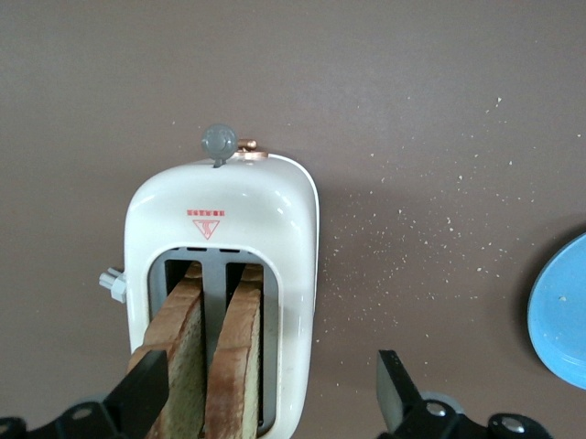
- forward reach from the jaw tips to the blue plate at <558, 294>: 21.6 centimeters
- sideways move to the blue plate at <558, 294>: 29.5 centimeters to the right
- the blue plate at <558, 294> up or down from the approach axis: down
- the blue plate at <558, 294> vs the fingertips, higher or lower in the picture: higher
